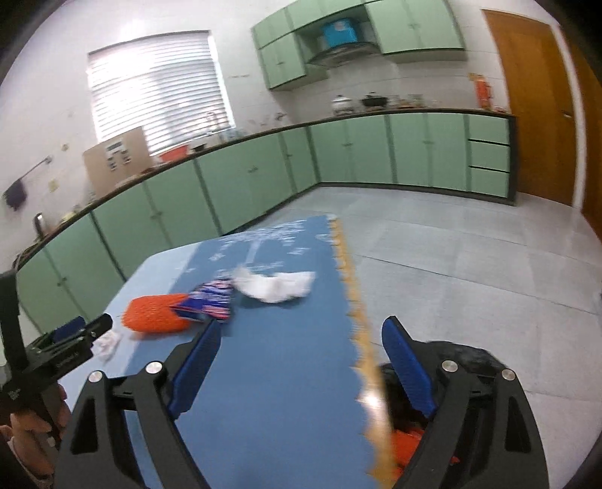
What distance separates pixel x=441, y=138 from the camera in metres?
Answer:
~1.50 m
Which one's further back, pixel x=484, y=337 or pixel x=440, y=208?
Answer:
Pixel x=440, y=208
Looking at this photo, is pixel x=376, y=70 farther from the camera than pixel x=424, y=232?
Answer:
Yes
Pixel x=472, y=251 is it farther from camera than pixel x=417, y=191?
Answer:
No
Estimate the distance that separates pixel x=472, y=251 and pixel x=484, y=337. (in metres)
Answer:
~0.61 m
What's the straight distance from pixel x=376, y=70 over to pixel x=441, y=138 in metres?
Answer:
~1.20 m
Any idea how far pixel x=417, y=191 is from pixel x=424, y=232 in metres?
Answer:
~0.84 m
